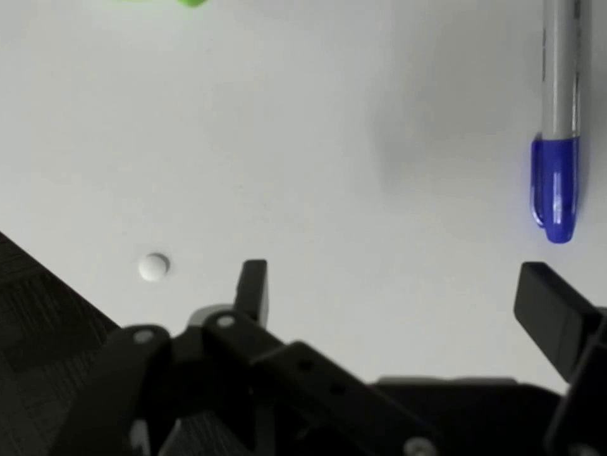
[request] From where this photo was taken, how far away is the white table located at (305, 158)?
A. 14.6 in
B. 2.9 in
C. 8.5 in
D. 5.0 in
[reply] C.
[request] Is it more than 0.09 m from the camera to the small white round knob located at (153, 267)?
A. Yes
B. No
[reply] A.
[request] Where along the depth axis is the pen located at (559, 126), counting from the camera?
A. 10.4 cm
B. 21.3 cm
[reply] B.
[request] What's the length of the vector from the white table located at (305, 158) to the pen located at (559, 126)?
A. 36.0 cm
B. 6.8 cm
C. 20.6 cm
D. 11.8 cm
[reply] D.
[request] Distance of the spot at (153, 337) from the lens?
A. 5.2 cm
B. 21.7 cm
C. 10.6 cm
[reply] C.
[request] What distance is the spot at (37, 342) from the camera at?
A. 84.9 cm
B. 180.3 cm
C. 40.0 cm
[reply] A.
